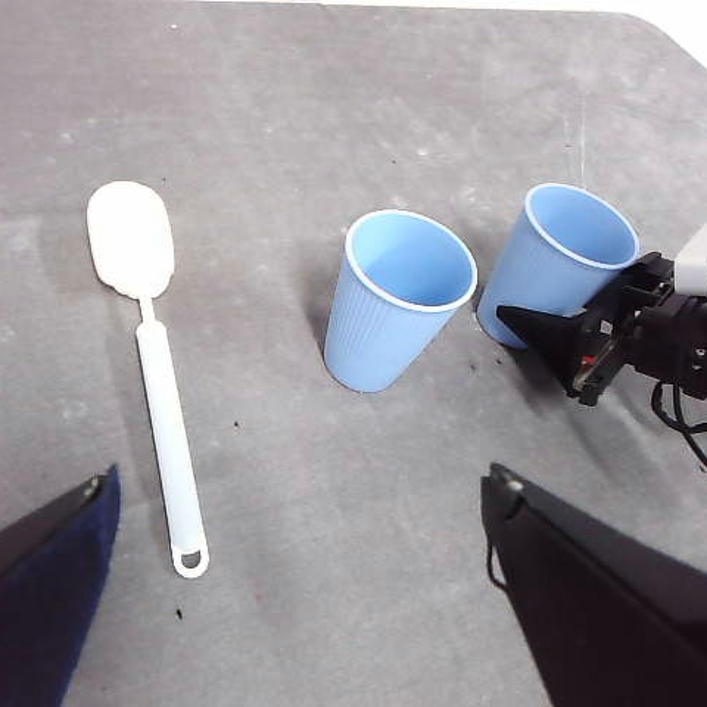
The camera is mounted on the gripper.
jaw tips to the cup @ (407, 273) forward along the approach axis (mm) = 324
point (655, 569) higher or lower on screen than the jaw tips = lower
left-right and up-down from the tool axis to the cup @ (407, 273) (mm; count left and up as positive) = [-70, -34]
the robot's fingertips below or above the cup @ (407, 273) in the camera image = below
